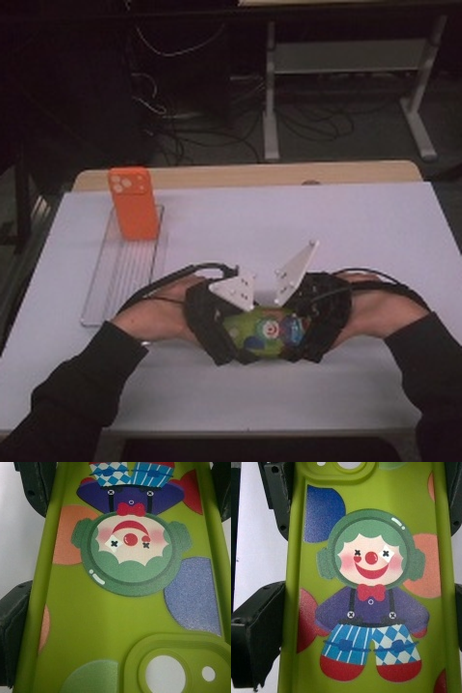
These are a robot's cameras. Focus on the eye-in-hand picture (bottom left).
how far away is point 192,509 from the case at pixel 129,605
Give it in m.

0.05 m

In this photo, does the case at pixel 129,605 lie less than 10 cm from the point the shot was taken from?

Yes

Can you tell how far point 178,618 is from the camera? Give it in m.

0.07 m

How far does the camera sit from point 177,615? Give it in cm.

7 cm

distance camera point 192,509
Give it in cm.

9 cm

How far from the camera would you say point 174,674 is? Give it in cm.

6 cm

